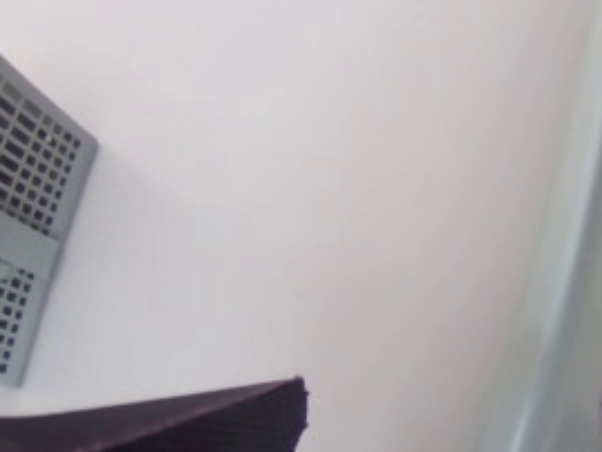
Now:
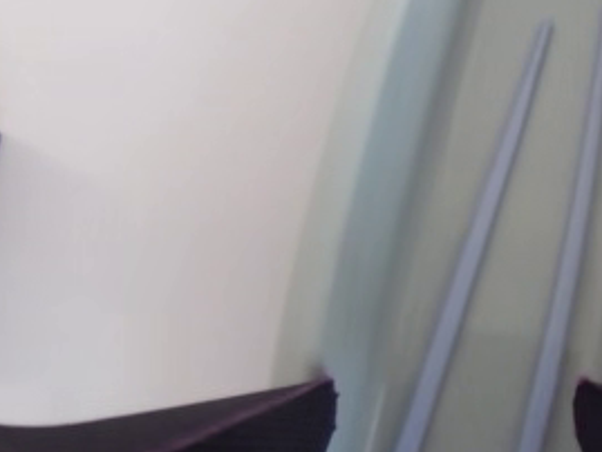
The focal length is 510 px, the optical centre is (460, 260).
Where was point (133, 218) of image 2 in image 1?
[271, 251]
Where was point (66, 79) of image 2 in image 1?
[180, 97]
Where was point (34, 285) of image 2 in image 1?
[141, 306]
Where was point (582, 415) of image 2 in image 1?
on the gripper
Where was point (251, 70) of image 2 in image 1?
[404, 120]
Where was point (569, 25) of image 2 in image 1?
out of view
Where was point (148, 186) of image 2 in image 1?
[290, 222]
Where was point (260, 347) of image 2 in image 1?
[418, 391]
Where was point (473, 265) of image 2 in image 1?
out of view
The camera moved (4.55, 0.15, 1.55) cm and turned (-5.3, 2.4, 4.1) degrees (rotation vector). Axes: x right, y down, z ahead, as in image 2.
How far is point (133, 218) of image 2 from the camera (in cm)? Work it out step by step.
Same point in image 1: (271, 251)
Lens distortion: too large to triangulate
Depth: about 16.8 cm
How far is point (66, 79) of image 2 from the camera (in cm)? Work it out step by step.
Same point in image 1: (180, 97)
Lens distortion: too large to triangulate
Depth: about 19.2 cm
